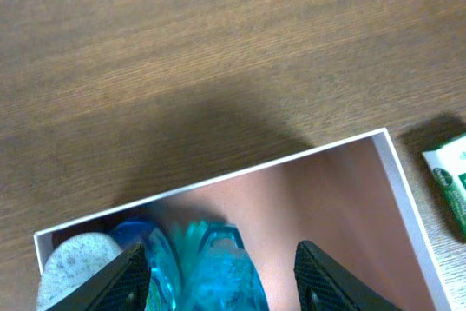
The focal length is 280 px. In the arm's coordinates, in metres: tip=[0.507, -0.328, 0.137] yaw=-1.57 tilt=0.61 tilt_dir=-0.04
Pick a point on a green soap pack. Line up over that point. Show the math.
Green soap pack: at (463, 161)
Spot straight below the gripper: (217, 222)
Offset right in the picture ~ 0.191 m
Offset up in the picture ~ 0.050 m
Picture right, in the arm's axes = (cos(yaw), sin(yaw)) = (cos(-1.57), sin(-1.57)) = (0.001, -1.000)
Picture up, in the arm's axes = (-sin(yaw), cos(yaw)) = (1.000, 0.001)
Move = offset right * picture right + offset up * picture up = 0.191 * (0.001, -1.000) + 0.050 * (1.000, 0.001) = (0.050, -0.191) m
Goal = tip + move = (0.507, -0.328) + (0.050, -0.191) = (0.557, -0.519) m
Distance to move = sqrt(0.050**2 + (-0.191)**2) = 0.197 m
Lined up to begin with (within 0.02 m)? 0.197 >= 0.02, so no
